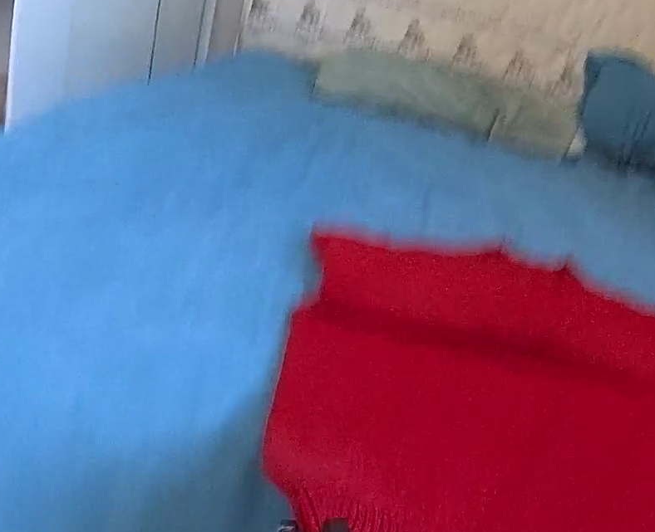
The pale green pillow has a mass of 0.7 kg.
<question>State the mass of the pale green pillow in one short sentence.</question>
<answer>The pale green pillow has a mass of 0.7 kg.</answer>
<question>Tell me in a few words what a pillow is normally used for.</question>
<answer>Resting the head while sleeping</answer>
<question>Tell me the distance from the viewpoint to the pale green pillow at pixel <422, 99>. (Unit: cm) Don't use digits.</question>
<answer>one hundred thirty-six centimetres</answer>
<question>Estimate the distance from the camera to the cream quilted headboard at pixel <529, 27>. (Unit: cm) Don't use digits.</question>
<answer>one hundred sixty-one centimetres</answer>
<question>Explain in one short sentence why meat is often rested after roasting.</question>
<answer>Resting lets the juices settle back through the meat so it stays moist when cut.</answer>
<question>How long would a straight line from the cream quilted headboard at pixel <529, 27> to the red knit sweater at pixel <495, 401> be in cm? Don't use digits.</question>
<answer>one hundred fifty-two centimetres</answer>
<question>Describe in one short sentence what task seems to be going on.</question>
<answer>A knitted garment seems to be being handled or folded on a bed.</answer>
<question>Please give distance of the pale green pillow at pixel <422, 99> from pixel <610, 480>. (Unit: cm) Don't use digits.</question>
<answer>one hundred fourteen centimetres</answer>
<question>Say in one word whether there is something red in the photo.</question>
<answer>Yes</answer>
